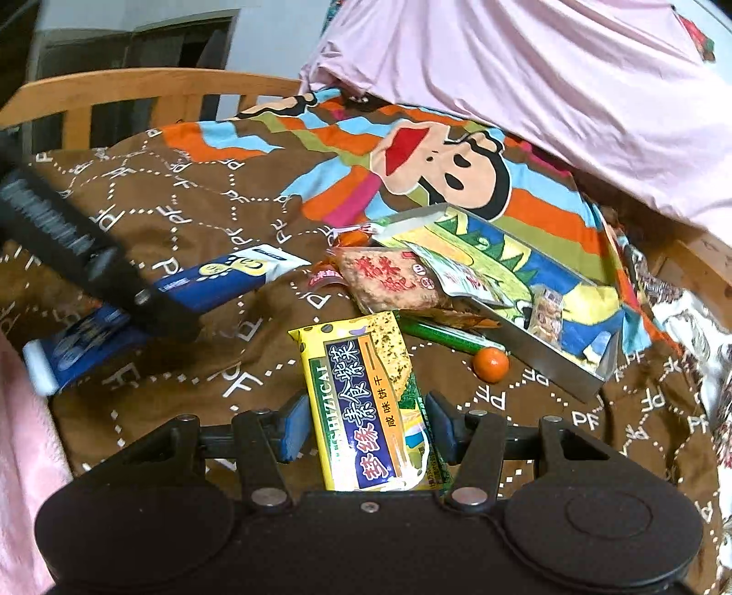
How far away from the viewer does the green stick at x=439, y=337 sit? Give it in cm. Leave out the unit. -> 32.1
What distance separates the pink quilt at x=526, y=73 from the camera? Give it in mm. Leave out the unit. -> 667
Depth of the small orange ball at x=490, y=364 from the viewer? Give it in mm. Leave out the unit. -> 291
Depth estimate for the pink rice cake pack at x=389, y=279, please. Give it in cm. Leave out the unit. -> 31.9
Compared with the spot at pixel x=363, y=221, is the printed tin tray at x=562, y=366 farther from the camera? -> no
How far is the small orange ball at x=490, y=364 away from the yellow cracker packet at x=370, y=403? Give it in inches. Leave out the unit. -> 7.6
